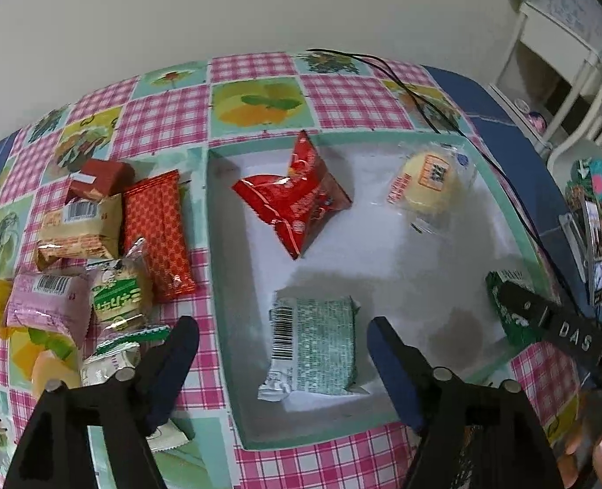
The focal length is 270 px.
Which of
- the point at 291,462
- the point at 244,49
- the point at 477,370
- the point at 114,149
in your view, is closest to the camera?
the point at 291,462

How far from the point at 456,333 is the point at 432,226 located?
0.092 m

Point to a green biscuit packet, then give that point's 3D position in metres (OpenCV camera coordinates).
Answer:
(312, 352), at (0.007, 0.063, 0.150)

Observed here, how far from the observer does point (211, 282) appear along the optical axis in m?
0.161

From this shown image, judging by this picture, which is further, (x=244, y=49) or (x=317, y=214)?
(x=244, y=49)

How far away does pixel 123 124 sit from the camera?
26.5 cm

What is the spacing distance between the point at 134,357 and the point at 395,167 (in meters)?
0.285

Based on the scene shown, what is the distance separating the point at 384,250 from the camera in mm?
215

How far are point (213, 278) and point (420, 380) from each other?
0.447ft

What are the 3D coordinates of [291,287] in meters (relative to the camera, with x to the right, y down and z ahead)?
(-0.007, 0.031, 0.195)

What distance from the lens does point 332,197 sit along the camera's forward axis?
198 mm

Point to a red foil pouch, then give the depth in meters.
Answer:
(294,203), 0.180 meters

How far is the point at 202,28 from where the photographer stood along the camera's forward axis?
298mm

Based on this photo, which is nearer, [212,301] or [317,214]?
[212,301]

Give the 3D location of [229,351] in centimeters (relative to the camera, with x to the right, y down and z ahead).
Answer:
(-4.6, 7.0, 16.3)

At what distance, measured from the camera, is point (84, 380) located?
0.129m

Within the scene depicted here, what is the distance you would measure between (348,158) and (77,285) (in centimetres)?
27.2

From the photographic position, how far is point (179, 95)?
0.960 feet

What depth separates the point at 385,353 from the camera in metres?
0.091

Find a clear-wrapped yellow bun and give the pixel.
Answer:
(428,181)
